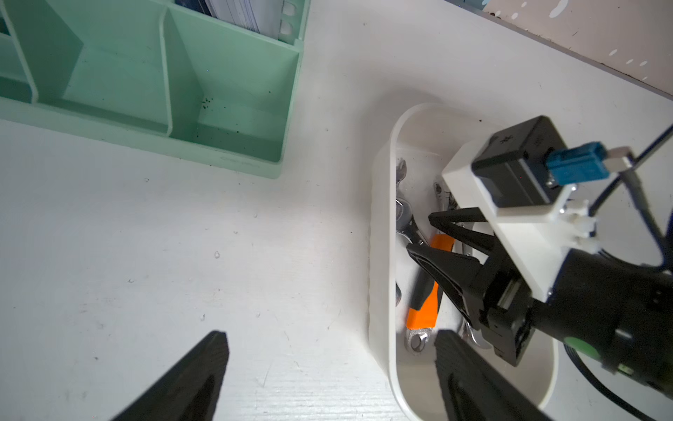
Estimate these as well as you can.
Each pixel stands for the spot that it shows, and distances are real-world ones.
Input: How far are the point at column 463, row 350 and the point at column 249, row 284 from each other? Reply in plain English.
Output: The distance separating the point at column 463, row 350 and the point at column 249, row 284 is roughly 180 mm.
Input: Range to the point at column 496, row 87? Reply in plain English.
Output: The z-distance from the camera to the point at column 496, row 87 is 342 mm.
Input: distance camera the point at column 121, row 142
Reply in plain English.
Output: The z-distance from the camera to the point at column 121, row 142 is 198 mm.
Input: Compute the depth of the point at column 103, row 318 in camera coordinates. Reply in plain English.
Output: The distance from the camera to the point at column 103, row 318 is 183 mm.
Input: From the camera, how far is the point at column 249, row 284? Reply in plain English.
Output: The depth of the point at column 249, row 284 is 214 mm.
